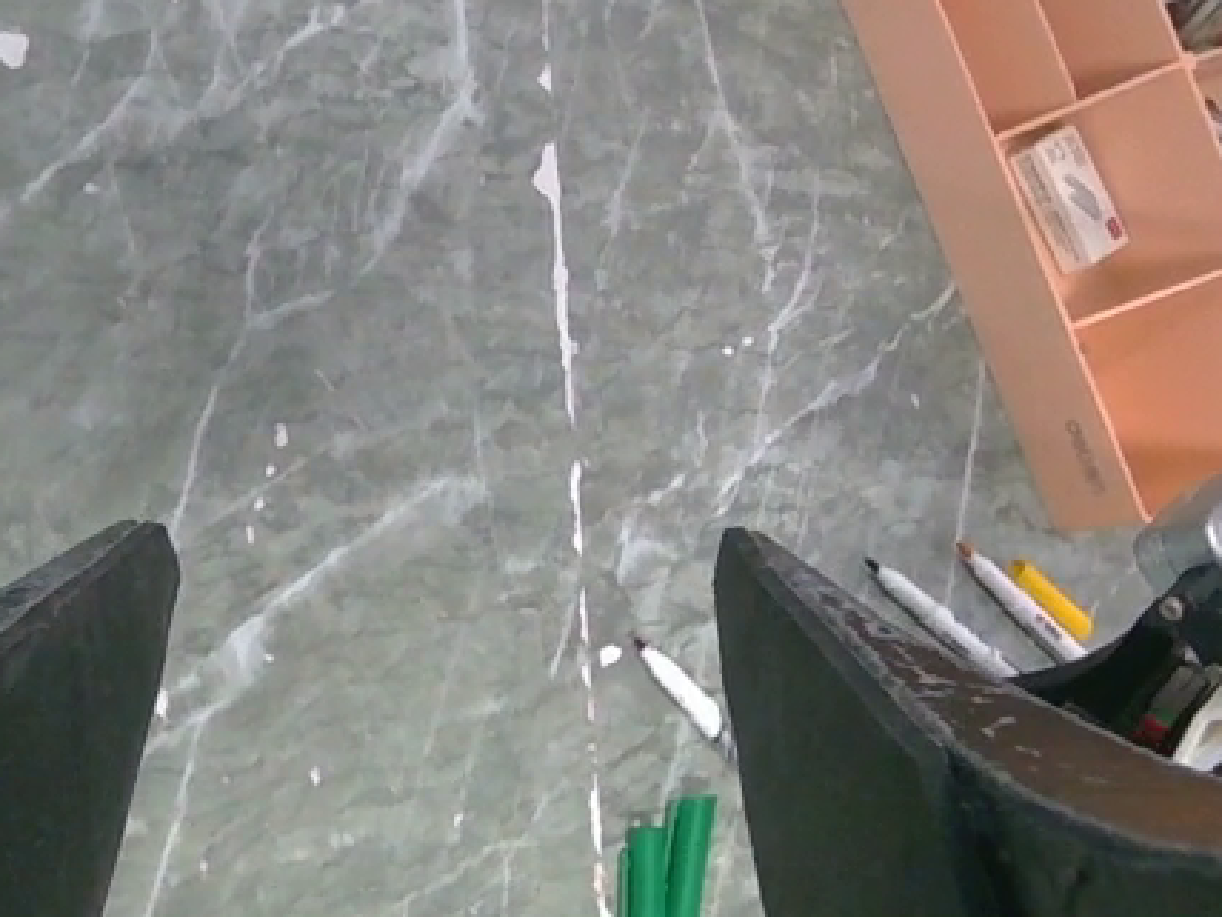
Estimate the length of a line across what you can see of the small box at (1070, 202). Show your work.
Actual span ≈ 5.3 cm
Edge pixels: (1040, 141), (1098, 259)
Apparent span = √((1098 − 1040)² + (259 − 141)²) = 131 px
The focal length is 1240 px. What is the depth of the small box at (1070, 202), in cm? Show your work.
Distance = focal length × actual span ÷ apparent span = 1240 × 5.3 ÷ 131 = 50.2 cm
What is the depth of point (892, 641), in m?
0.104
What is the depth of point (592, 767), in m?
0.391
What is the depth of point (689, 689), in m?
0.409
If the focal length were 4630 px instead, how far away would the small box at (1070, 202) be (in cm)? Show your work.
Distance = focal length × actual span ÷ apparent span = 4630 × 5.3 ÷ 131 = 187.3 cm
